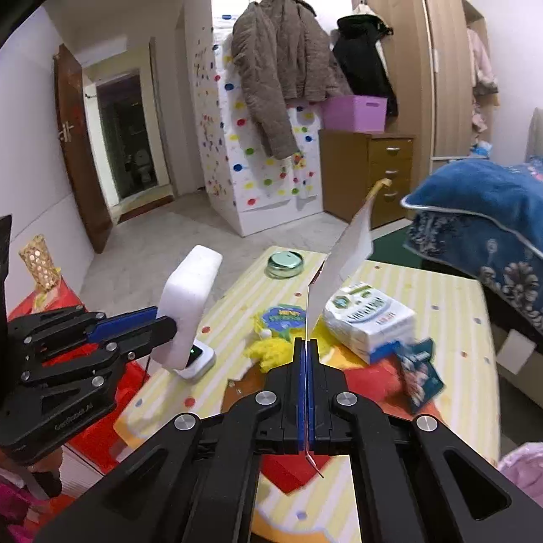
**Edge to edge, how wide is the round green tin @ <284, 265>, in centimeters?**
7.1 centimeters.

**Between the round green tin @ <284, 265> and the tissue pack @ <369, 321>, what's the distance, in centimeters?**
25.1 centimeters.

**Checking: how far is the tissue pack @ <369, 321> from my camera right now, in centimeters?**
25.5 centimeters.

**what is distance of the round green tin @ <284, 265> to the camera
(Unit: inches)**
18.6 inches.

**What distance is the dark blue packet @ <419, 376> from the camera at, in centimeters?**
24.6 centimeters.

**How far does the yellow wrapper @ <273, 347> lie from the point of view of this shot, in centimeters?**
25.0 centimeters.

